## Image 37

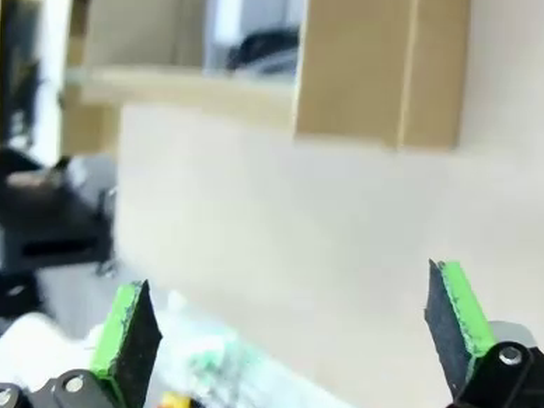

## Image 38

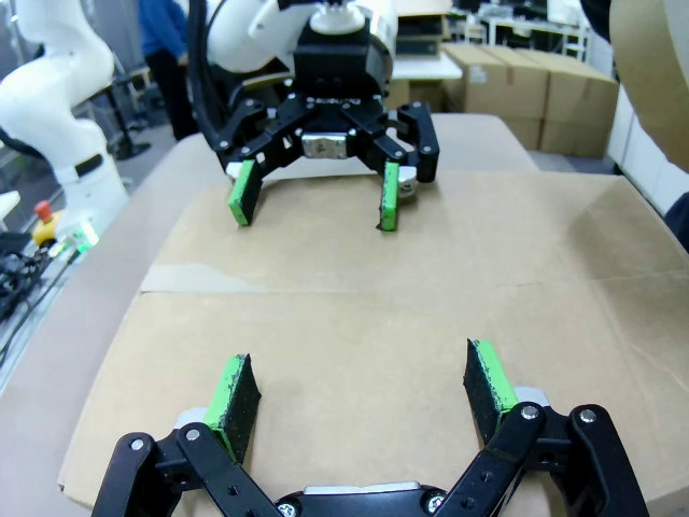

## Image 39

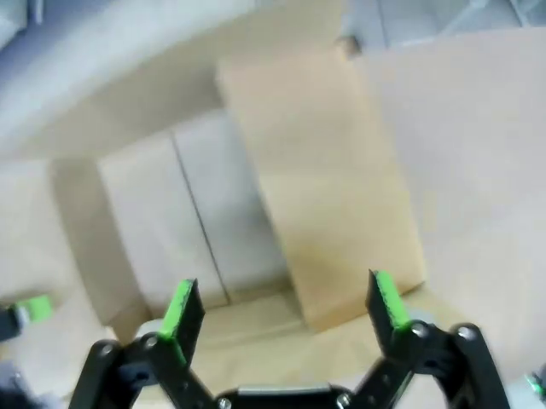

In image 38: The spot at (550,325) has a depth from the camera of 16 centimeters.
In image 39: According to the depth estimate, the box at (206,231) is 38 centimeters from the camera.
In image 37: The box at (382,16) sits 35 centimeters from the camera.
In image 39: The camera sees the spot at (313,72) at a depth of 24 centimeters.
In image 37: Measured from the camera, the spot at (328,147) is 59 centimeters away.
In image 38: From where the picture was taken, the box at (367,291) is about 18 centimeters away.
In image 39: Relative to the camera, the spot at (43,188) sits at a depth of 27 centimeters.
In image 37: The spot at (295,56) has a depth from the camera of 48 centimeters.
